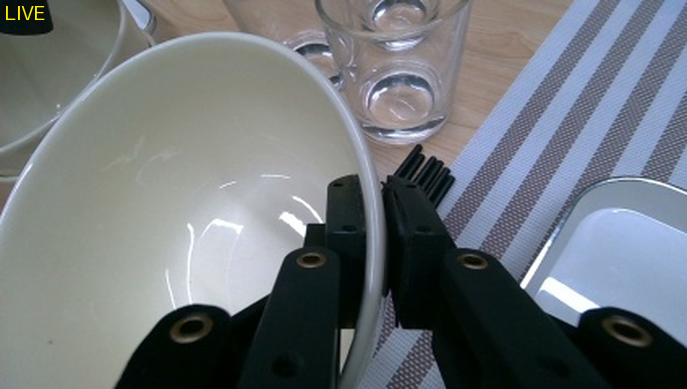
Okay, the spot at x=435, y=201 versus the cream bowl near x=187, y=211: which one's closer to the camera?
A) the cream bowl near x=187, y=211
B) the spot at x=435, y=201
A)
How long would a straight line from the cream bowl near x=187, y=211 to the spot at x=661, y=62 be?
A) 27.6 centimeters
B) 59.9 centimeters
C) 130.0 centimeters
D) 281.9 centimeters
A)
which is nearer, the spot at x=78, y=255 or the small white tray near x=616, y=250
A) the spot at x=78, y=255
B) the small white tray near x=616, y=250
A)
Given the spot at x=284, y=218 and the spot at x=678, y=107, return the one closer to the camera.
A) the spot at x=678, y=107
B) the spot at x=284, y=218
B)
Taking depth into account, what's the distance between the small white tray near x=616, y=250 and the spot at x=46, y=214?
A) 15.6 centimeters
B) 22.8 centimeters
B)
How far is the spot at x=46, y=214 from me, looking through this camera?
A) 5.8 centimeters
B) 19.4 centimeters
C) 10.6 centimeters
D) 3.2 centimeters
C)
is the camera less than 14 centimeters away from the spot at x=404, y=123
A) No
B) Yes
A)
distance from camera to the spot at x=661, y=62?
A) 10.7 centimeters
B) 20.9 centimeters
B)
